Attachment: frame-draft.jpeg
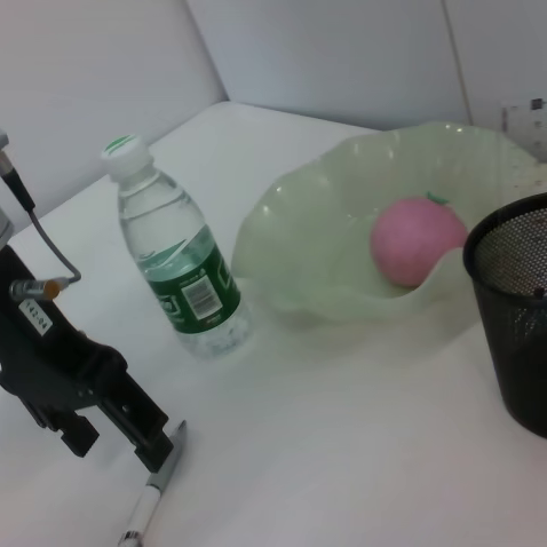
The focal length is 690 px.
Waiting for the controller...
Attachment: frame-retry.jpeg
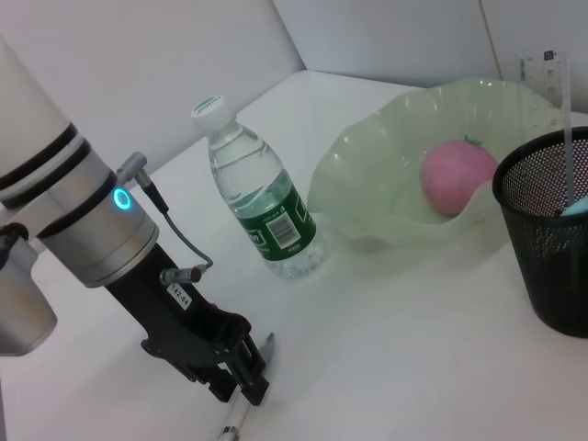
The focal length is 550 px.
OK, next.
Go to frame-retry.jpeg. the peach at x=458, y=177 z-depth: 17.6 inches.
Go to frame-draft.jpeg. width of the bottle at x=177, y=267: 2.3 inches.
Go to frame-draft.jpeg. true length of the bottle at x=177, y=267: 7.2 inches.
